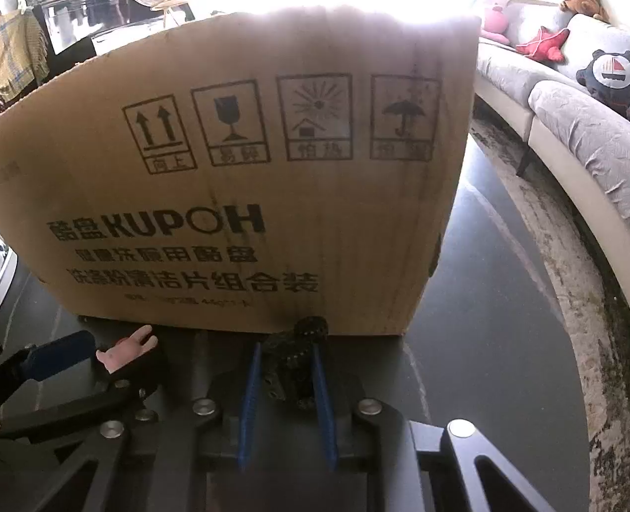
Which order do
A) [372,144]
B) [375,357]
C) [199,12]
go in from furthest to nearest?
[199,12] > [375,357] > [372,144]

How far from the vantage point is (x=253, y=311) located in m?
0.142

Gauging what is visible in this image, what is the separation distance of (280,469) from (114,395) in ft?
0.264

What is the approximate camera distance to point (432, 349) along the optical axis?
153 millimetres

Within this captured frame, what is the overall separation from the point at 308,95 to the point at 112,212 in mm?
81

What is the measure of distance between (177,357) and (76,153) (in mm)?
123

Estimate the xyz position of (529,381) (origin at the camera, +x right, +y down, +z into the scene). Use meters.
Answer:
(0.125, 0.068, 0.131)

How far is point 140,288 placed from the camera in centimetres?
13.3

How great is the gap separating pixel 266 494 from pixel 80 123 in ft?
0.531

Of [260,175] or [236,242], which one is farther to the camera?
[236,242]

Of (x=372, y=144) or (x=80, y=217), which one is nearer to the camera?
(x=372, y=144)

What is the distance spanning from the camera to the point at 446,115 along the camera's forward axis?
66mm

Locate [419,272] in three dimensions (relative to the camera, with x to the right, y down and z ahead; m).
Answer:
(0.041, 0.006, 0.114)

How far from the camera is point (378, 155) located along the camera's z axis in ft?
0.251

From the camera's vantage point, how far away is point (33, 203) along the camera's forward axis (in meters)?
0.088

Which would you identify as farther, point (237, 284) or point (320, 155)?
point (237, 284)

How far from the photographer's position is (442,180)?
81 mm

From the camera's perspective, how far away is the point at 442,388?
137mm

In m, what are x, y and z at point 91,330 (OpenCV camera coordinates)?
(-0.156, 0.052, 0.168)

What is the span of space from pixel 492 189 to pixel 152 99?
0.281 metres

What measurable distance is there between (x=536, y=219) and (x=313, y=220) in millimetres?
1012

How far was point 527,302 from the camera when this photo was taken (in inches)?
6.55

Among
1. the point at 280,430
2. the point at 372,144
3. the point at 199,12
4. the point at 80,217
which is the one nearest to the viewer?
the point at 372,144
